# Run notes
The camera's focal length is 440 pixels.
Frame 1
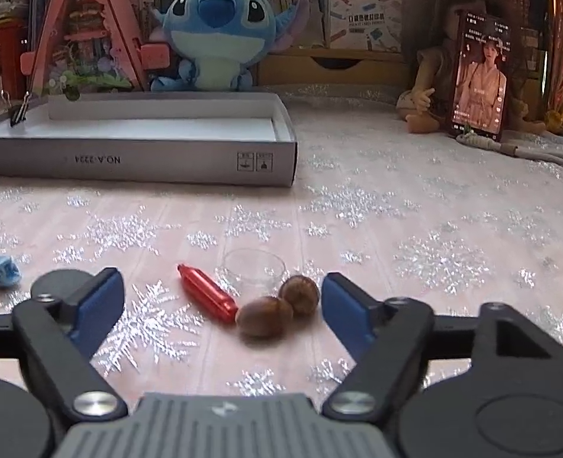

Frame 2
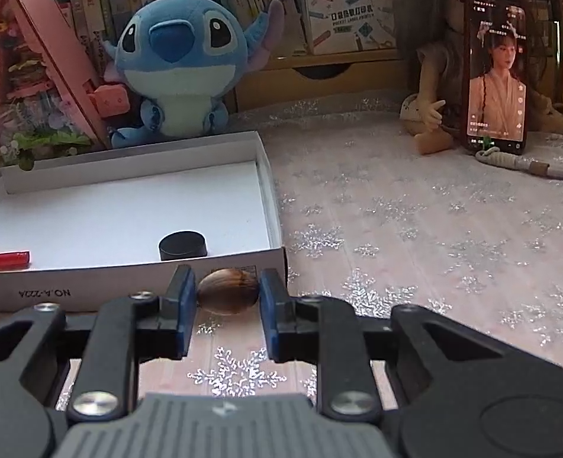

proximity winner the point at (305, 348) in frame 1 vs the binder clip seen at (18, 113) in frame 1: the point at (305, 348) in frame 1
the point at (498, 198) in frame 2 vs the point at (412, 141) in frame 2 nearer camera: the point at (498, 198) in frame 2
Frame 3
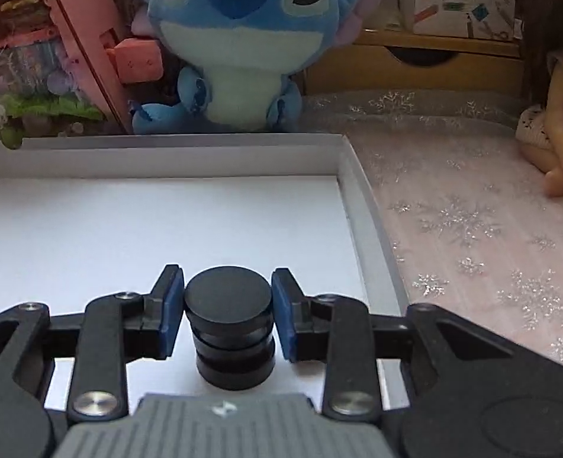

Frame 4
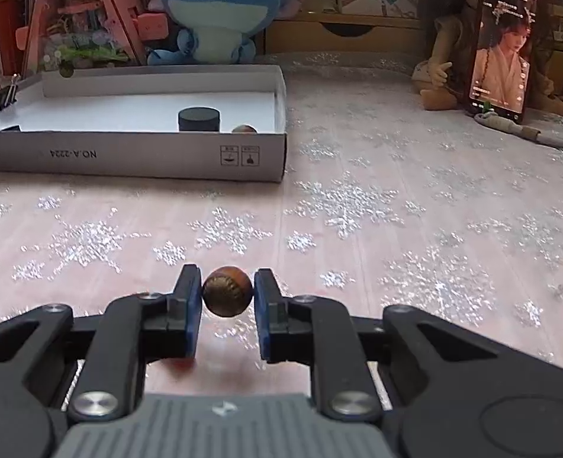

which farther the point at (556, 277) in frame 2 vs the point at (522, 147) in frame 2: the point at (522, 147) in frame 2
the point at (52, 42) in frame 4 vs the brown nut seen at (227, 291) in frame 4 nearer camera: the brown nut seen at (227, 291) in frame 4
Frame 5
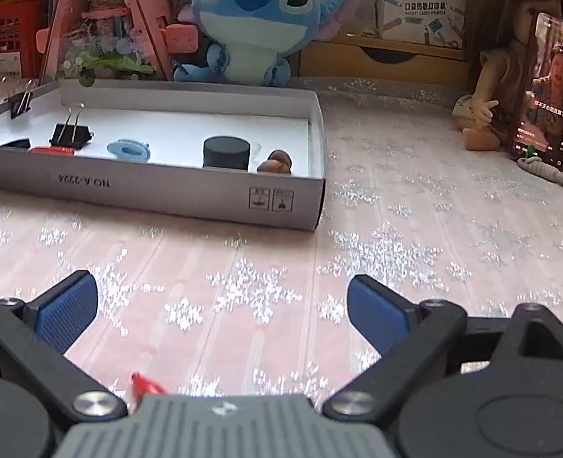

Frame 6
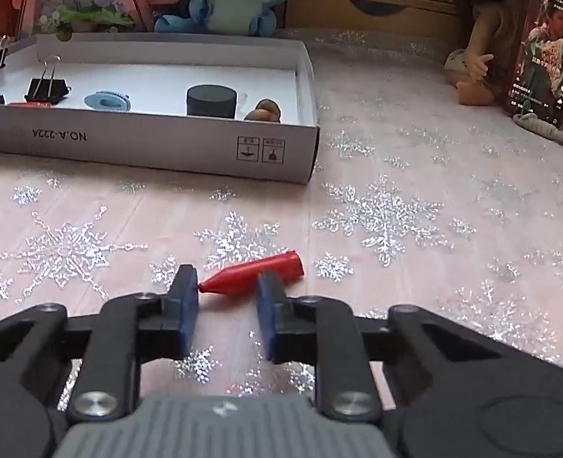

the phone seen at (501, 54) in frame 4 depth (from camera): 0.441 m
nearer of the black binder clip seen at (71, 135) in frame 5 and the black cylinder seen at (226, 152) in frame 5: the black cylinder
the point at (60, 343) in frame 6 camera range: 0.081 m
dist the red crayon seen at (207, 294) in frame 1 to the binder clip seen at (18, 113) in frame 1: 0.375 m
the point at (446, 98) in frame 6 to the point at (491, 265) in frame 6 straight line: 0.272 m
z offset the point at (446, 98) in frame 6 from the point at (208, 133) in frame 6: 0.189 m
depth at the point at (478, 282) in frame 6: 0.199 m
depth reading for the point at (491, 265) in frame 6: 0.210 m
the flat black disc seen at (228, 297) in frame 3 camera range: 0.141 m
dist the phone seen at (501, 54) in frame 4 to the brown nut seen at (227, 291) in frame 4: 0.468 m
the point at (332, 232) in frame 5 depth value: 0.278 m
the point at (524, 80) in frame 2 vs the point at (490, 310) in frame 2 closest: the point at (490, 310) in frame 2
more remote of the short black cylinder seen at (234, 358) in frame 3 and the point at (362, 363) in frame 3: the short black cylinder seen at (234, 358) in frame 3
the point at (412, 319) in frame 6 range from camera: 0.090 m
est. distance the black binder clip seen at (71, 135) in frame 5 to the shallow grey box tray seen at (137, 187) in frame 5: 0.137 m
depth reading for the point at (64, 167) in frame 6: 0.240 m
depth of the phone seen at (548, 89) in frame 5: 0.403 m
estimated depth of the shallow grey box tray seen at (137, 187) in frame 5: 0.266 m
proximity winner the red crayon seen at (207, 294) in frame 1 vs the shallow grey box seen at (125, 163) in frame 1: the red crayon
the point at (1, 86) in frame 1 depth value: 0.591 m
